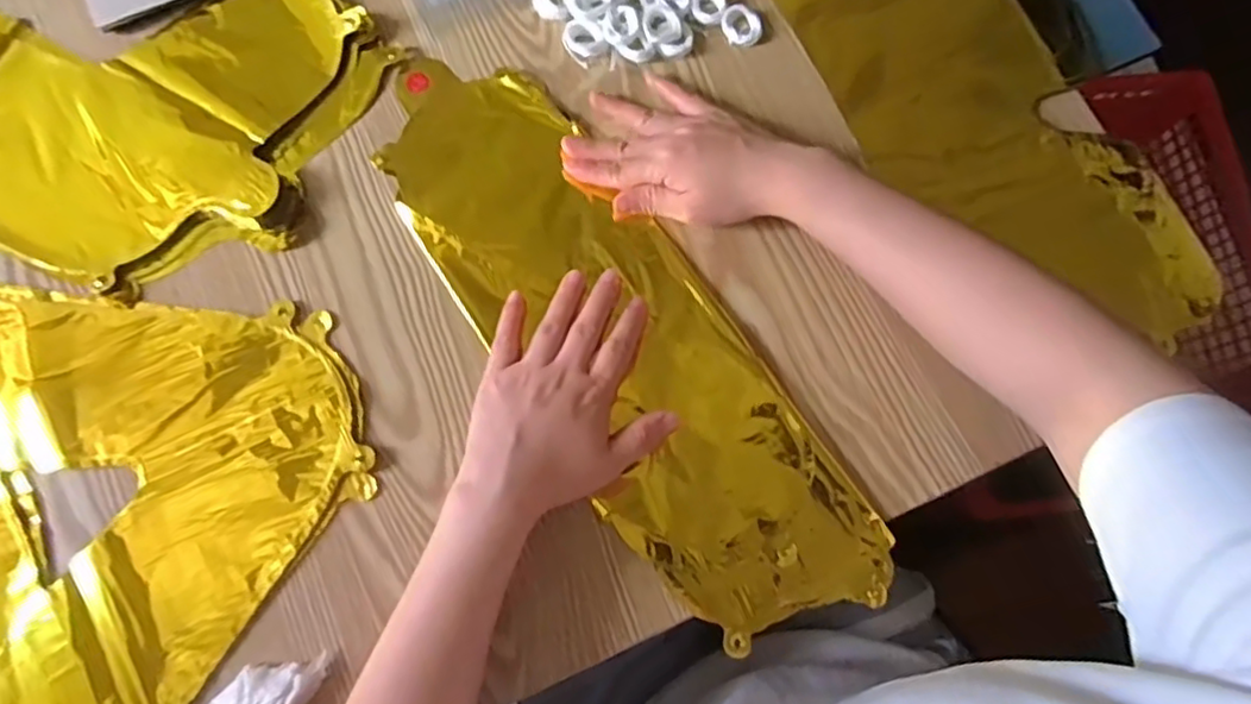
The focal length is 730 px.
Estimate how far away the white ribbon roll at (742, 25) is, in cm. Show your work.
Edge pixels: (720, 26), (763, 26)
Real size ≈ 3.0 cm
Apparent size = 763 - 720 = 43 px
Depth = focal length · real size / apparent size = 730 · 3.0 / 43 = 50.9 cm
